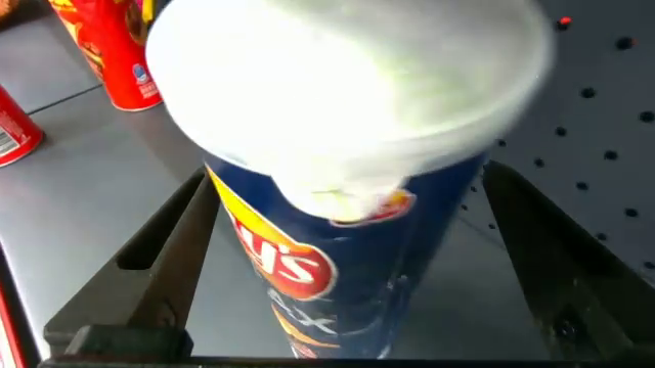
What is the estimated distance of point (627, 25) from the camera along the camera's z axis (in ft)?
0.497

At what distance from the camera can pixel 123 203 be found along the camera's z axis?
0.954 ft

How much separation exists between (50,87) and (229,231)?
0.333m

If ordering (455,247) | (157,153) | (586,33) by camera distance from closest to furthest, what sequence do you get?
(586,33) < (455,247) < (157,153)

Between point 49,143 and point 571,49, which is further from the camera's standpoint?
point 49,143

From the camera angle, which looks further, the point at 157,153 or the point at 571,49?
the point at 157,153

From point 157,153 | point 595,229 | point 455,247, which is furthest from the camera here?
point 157,153

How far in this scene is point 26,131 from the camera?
32.2 centimetres

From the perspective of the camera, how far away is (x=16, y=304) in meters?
0.235

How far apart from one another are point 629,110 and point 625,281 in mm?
141

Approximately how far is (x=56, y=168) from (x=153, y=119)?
9.9 centimetres

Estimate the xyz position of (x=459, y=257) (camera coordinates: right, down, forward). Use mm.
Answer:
(101, 54, 258)

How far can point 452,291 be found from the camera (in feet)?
0.789

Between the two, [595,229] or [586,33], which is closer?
[586,33]

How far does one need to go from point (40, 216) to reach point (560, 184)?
39.4cm

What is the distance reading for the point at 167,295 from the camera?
0.265 ft

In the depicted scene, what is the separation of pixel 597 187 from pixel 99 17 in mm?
398

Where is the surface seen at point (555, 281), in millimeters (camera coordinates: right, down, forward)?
(57, 24, 84)

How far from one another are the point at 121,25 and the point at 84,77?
0.555 ft

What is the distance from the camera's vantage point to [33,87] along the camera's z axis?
40.7 centimetres

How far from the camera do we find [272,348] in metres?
0.217

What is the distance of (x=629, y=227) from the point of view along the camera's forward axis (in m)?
0.192

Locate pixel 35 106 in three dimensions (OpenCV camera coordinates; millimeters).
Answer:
(-337, -92, 383)
